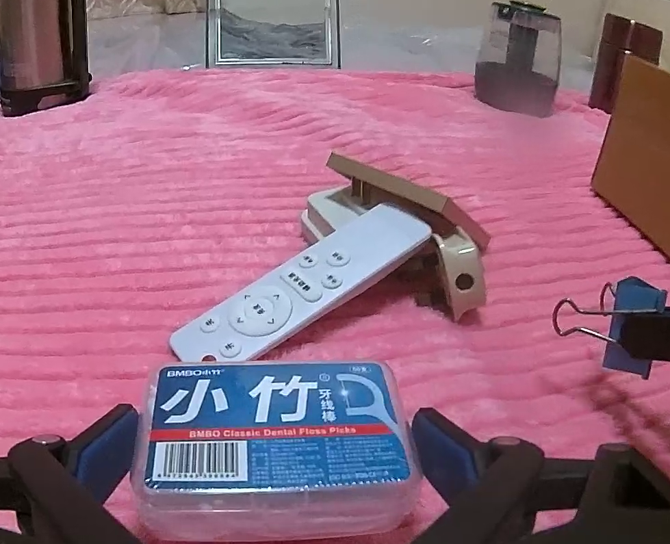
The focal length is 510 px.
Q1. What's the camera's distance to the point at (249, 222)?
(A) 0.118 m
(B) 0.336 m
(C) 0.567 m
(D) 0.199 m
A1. B

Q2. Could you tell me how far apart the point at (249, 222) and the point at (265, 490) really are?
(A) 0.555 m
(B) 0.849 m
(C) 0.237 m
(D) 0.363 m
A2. C

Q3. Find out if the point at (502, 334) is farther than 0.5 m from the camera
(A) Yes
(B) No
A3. B

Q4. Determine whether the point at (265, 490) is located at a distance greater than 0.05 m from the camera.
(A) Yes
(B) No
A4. A

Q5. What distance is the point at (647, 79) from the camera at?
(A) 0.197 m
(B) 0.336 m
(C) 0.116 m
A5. B

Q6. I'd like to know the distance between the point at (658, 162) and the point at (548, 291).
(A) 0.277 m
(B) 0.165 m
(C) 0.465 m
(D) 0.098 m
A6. B

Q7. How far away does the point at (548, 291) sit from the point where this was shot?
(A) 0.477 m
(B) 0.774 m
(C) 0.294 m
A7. C

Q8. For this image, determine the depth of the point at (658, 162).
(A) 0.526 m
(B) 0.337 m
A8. B

